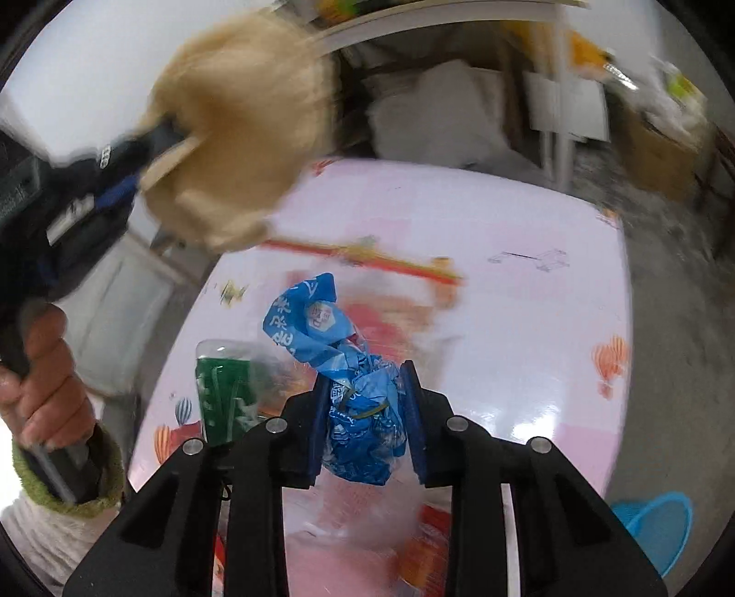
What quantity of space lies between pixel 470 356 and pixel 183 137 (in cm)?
25.0

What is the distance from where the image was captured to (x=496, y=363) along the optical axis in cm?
21.8

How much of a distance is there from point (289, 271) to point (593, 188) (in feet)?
3.737

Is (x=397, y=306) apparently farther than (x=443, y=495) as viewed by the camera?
Yes

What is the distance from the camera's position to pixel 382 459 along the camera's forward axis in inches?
4.12

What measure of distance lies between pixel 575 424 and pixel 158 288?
1.894 meters

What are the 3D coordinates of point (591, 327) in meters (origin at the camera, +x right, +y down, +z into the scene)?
(0.204, 0.022, 0.192)

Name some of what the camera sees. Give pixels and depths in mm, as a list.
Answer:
- pink tabletop [528,322]: 222 mm

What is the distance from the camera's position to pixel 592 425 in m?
0.155

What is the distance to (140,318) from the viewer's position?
1.321 metres

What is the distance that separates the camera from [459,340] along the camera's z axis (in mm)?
241

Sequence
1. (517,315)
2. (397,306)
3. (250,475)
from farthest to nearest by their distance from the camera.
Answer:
(397,306)
(517,315)
(250,475)

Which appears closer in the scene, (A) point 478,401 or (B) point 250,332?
(A) point 478,401

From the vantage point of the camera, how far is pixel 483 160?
0.892m

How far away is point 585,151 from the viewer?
85.0 cm

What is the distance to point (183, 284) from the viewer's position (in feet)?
4.842

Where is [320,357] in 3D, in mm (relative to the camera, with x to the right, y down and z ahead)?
(-17, 22, 110)

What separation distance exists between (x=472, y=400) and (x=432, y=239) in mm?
182
